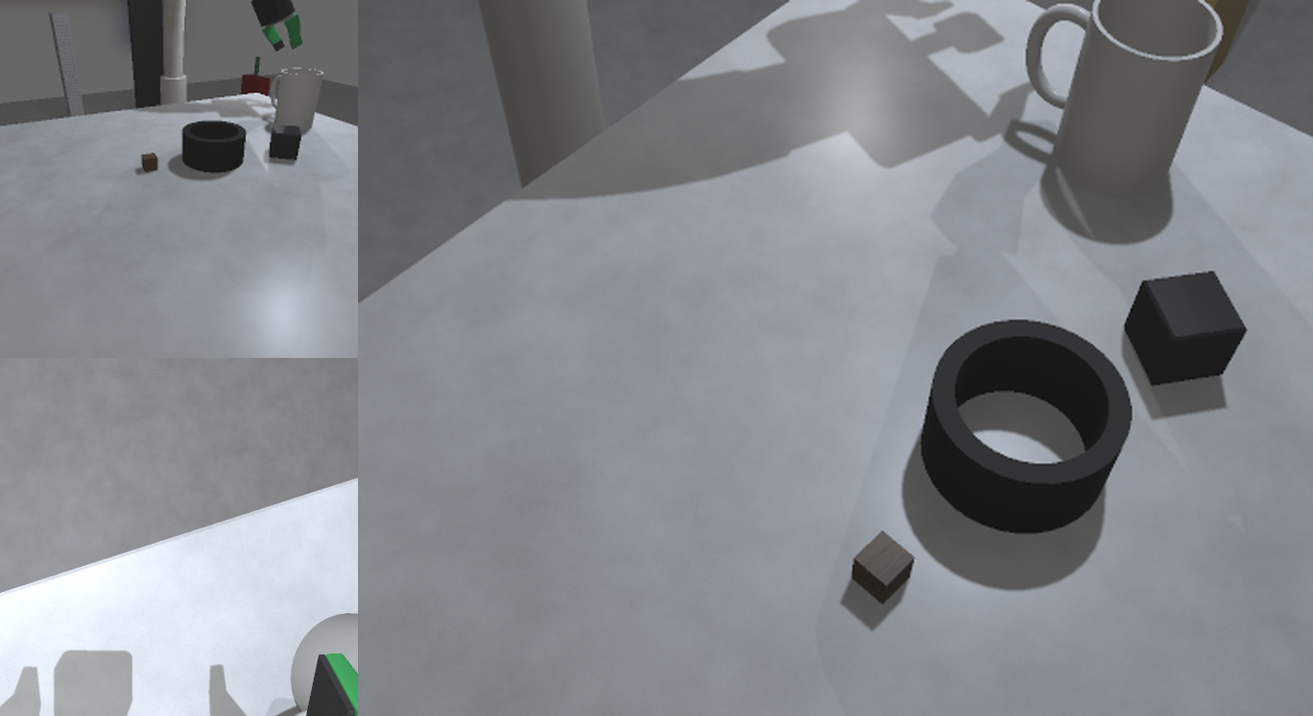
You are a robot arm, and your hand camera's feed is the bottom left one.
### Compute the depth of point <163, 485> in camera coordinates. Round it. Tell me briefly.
About 46 inches from the camera.

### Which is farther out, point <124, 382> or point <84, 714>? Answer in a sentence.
It's point <124, 382>.

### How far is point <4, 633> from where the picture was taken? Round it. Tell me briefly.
Maybe 9 inches.

